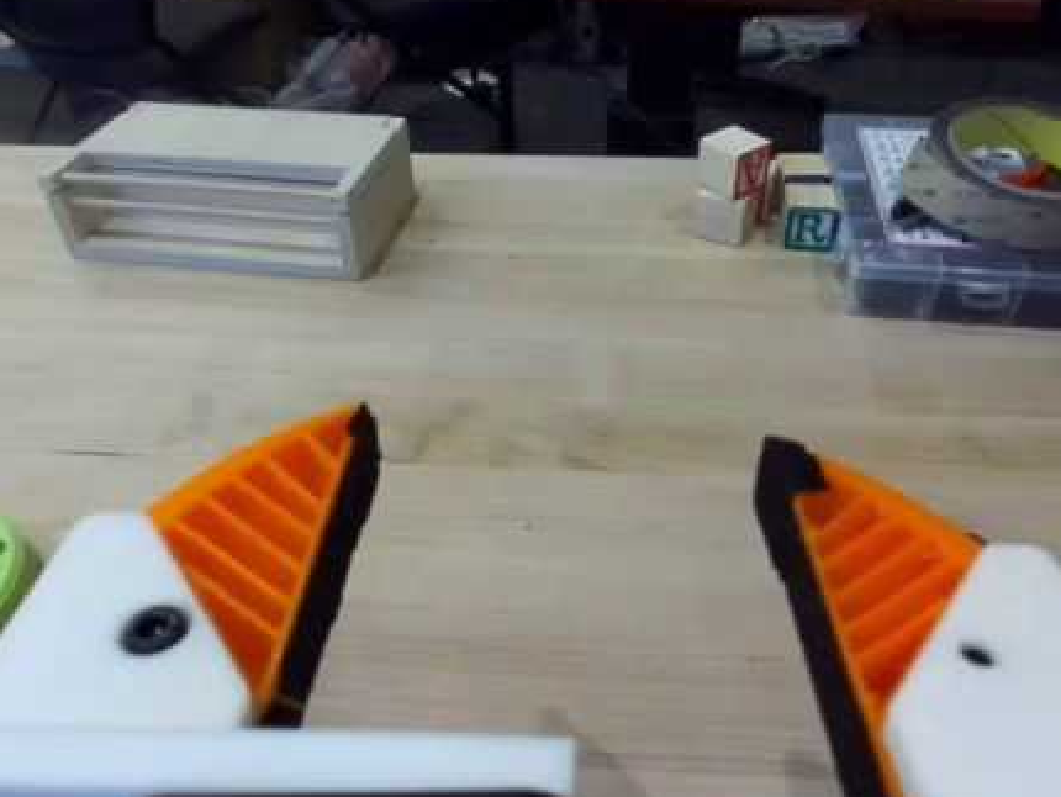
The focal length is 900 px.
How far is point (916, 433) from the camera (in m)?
0.417
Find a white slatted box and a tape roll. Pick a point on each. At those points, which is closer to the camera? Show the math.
White slatted box: pixel (243, 188), depth: about 51.9 cm
Tape roll: pixel (1005, 213), depth: about 46.1 cm
Depths: 46.1 < 51.9
Closer: tape roll
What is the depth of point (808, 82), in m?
2.964
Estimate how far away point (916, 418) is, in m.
0.424
